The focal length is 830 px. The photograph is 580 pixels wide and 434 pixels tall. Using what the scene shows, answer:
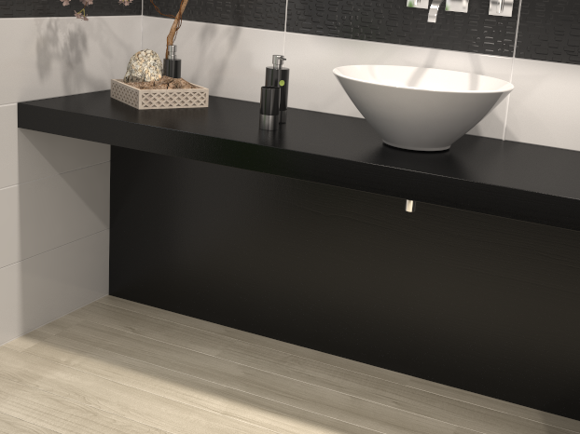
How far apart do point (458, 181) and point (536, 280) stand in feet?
2.10

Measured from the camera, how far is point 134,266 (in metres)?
3.38

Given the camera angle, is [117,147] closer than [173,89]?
No

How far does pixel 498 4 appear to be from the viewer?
8.52 ft

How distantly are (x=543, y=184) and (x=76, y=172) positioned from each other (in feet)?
5.82

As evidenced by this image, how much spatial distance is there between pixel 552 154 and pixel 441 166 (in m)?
0.49

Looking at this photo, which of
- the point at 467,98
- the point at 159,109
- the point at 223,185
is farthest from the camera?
the point at 223,185

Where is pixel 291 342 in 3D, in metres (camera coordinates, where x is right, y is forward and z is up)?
(0.01, 3.11, -0.46)

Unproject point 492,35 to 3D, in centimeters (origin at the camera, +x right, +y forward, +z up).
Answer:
(67, 268, 60)

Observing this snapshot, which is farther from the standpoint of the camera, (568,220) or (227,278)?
(227,278)

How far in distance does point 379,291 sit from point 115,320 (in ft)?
3.42

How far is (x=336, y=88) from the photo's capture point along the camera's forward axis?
2988 millimetres

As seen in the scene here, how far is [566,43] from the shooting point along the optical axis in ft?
8.44

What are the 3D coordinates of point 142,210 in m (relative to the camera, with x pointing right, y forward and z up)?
(-0.57, 3.29, 0.03)

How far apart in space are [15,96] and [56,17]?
322 mm

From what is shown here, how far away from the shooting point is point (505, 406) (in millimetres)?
2731

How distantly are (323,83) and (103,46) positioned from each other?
84 cm

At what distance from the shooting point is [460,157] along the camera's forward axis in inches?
95.3

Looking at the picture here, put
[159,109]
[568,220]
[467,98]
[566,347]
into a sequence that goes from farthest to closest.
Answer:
[159,109], [566,347], [467,98], [568,220]

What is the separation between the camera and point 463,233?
8.84 ft

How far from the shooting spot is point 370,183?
229 centimetres

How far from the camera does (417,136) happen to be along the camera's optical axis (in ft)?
7.89

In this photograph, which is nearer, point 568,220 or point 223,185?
point 568,220
